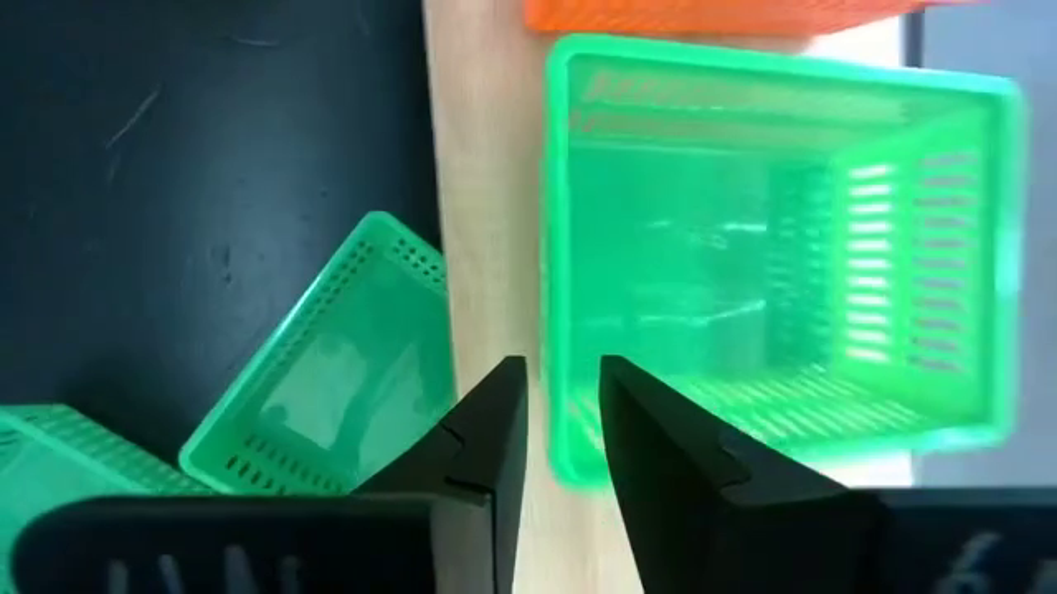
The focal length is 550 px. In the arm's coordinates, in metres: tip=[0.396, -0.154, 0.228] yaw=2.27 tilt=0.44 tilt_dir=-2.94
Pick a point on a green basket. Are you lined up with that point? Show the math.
Green basket: at (777, 248)
Going straight down, the gripper lands at: (465, 333)
Gap right in the image ≈ 0.123 m
Gap up in the image ≈ 0.041 m
Image right, in the arm's axes = (cos(yaw), sin(yaw)) = (cos(2.27), sin(2.27)) = (-0.644, 0.765)
Image up, in the arm's axes = (-sin(yaw), cos(yaw)) = (-0.765, -0.644)
Move = gap right * image right + gap up * image up = 0.123 * (-0.644, 0.765) + 0.041 * (-0.765, -0.644) = (-0.111, 0.068) m
Target = tip + move = (0.396, -0.154) + (-0.111, 0.068) = (0.285, -0.086) m
Distance to move = sqrt((-0.111)^2 + 0.068^2) = 0.130 m
Lined up (within 0.02 m)? 0.130 >= 0.02, so no
